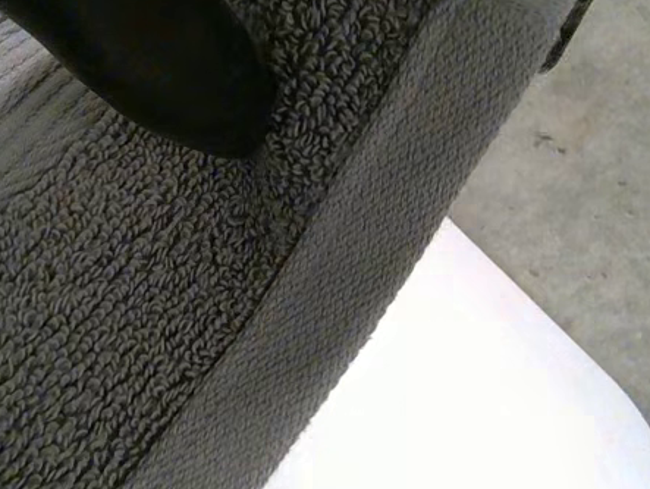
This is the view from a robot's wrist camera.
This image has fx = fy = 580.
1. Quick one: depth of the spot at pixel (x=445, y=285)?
0.44 m
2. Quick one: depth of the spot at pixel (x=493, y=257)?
0.53 m
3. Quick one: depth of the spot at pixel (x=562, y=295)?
0.52 m
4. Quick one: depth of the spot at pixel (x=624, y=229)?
0.49 m
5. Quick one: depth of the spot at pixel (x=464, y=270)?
0.48 m
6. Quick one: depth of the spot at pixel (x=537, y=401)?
0.41 m
